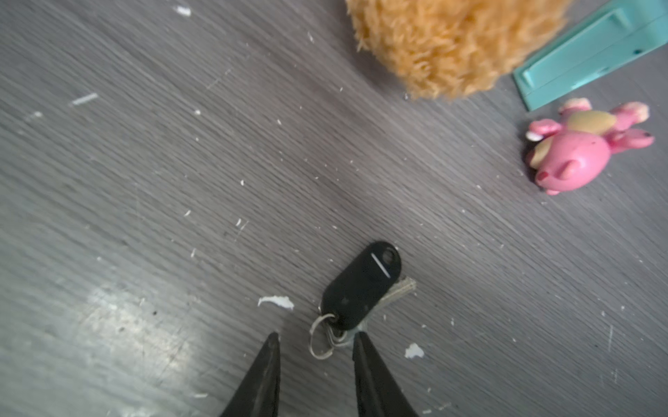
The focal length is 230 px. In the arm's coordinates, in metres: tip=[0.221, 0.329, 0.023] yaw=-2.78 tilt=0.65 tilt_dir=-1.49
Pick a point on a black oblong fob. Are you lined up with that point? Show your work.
Black oblong fob: at (360, 285)
Spot straight below the gripper: (310, 331)
Gap right in the picture ≈ 0.023 m
Gap up in the picture ≈ 0.019 m
Picture right, in the arm's axes = (cos(yaw), sin(yaw)) = (cos(-2.78), sin(-2.78)) = (-0.935, -0.354)
Picture up, in the arm's axes = (-sin(yaw), cos(yaw)) = (0.354, -0.935)
Move = gap right * picture right + gap up * picture up = 0.023 * (-0.935, -0.354) + 0.019 * (0.354, -0.935) = (-0.015, -0.026) m
New position = tip + move = (0.221, 0.329) + (-0.015, -0.026) = (0.206, 0.303) m
Distance to move = sqrt((-0.015)^2 + (-0.026)^2) = 0.030 m
Lined up (within 0.02 m)? 0.030 >= 0.02, so no
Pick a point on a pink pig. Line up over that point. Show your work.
Pink pig: at (569, 158)
Spot straight below the gripper: (310, 331)
Gap right in the picture ≈ 0.142 m
Gap up in the picture ≈ 0.082 m
Picture right, in the arm's axes = (cos(yaw), sin(yaw)) = (cos(-2.78), sin(-2.78)) = (-0.935, -0.354)
Picture up, in the arm's axes = (-sin(yaw), cos(yaw)) = (0.354, -0.935)
Move = gap right * picture right + gap up * picture up = 0.142 * (-0.935, -0.354) + 0.082 * (0.354, -0.935) = (-0.104, -0.127) m
New position = tip + move = (0.221, 0.329) + (-0.104, -0.127) = (0.117, 0.202) m
Distance to move = sqrt((-0.104)^2 + (-0.127)^2) = 0.164 m
Lined up before moving (within 0.02 m)? 0.164 >= 0.02, so no
